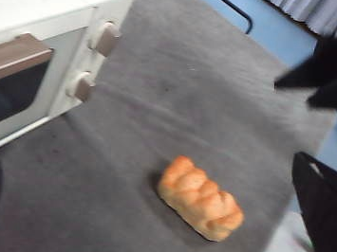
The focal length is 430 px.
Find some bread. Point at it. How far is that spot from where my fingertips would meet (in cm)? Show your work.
Where the fingertips would meet: pixel (152, 167), depth: about 12.3 cm
Bread: pixel (200, 198), depth: about 50.8 cm
Ahead = object depth - fingertip depth = 50.8 - 12.3 = 38.5 cm
Right of the fingertips: about 6.0 cm
Down from the fingertips: about 12.9 cm
Distance = sqrt(ahead^2 + right^2 + down^2) = sqrt(38.5^2 + 6.0^2 + 12.9^2) = 41.0 cm
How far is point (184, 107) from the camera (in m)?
0.698
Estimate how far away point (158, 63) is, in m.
0.760
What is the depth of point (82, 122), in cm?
57.3
